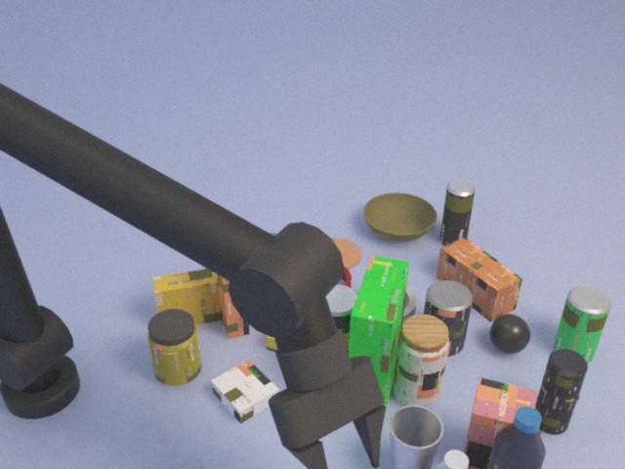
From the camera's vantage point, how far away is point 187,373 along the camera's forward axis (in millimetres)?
1132

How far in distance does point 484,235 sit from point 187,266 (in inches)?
23.49

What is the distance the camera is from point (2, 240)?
0.954 meters

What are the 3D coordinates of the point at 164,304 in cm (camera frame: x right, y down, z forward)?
(-24.8, 11.7, 121.0)

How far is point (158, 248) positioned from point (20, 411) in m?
0.442

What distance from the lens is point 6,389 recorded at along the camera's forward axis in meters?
1.093

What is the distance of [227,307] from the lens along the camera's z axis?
1.184 meters

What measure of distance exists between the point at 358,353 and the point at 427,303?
0.193 metres

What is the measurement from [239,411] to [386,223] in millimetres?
573

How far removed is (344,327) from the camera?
113.9 cm

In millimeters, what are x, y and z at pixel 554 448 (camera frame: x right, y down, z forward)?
(352, 312, 1053)

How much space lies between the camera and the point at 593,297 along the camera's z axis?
1.136m

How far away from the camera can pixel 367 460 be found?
3.398 feet

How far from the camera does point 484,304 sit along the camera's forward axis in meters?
1.260

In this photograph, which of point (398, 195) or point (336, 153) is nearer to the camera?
point (398, 195)

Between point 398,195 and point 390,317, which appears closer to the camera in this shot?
point 390,317

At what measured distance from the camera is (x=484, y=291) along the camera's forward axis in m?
1.248

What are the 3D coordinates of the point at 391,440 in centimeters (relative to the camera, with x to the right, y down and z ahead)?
(10.4, 27.2, 95.7)

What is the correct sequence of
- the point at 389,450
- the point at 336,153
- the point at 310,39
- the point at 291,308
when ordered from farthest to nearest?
the point at 310,39, the point at 336,153, the point at 389,450, the point at 291,308

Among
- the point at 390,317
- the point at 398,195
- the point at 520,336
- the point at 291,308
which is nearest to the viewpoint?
the point at 291,308

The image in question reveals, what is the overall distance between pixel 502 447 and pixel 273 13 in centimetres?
193.3

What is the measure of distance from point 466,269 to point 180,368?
0.521 m

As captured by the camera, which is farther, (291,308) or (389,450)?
(389,450)
